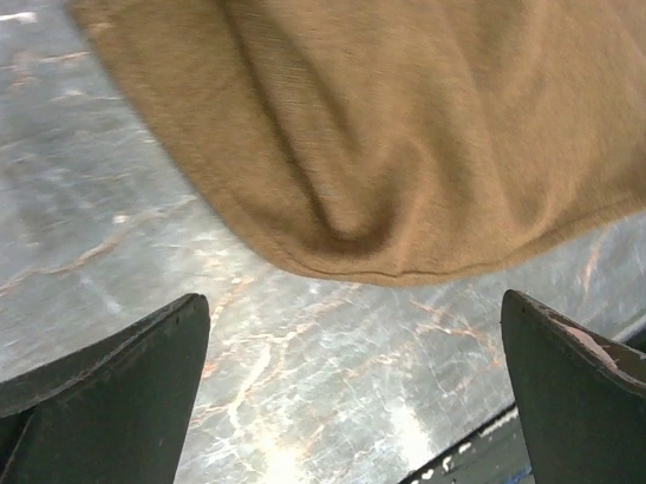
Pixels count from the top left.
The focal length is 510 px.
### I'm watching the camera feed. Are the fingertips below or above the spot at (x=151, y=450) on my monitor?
Above.

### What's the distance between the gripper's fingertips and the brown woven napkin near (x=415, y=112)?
Approximately 4.7 in.

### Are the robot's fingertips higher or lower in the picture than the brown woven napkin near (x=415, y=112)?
Lower.

